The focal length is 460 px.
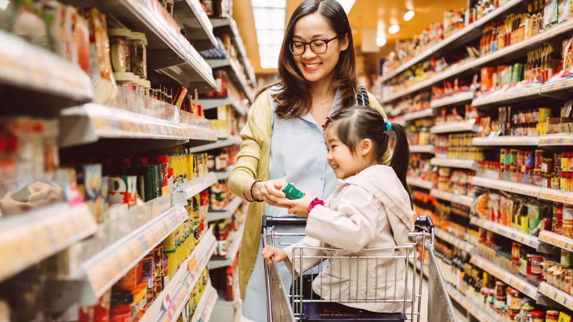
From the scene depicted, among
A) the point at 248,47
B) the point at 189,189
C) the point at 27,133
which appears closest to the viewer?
the point at 27,133

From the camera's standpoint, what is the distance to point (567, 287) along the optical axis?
2.55 meters

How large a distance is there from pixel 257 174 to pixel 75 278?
117 centimetres

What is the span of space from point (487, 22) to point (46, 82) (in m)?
3.90

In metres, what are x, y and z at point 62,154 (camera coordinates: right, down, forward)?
(-0.58, -0.02, 1.19)

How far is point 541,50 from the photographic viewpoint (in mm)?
3021

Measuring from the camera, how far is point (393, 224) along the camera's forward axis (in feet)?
4.55

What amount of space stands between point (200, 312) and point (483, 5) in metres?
3.27

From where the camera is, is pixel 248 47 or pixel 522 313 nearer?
pixel 522 313

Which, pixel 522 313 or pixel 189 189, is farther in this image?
pixel 522 313

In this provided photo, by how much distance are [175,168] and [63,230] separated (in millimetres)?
1223

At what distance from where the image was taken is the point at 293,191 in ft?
4.78

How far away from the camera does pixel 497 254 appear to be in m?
3.52

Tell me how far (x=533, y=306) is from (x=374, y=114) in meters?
2.36

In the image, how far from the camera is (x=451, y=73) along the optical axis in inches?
172

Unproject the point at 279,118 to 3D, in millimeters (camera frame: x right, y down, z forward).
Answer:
(-31, -180, 1914)

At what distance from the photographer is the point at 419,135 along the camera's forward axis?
221 inches

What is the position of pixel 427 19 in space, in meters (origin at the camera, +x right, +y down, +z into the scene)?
(2.28, -2.29, 7.33)

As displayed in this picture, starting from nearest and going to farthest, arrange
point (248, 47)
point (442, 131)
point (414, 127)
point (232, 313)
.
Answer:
point (232, 313) → point (442, 131) → point (414, 127) → point (248, 47)

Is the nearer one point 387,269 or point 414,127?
point 387,269

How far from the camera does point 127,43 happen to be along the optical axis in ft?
4.35

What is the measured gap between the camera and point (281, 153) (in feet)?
6.15

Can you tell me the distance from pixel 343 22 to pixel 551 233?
1.87 metres
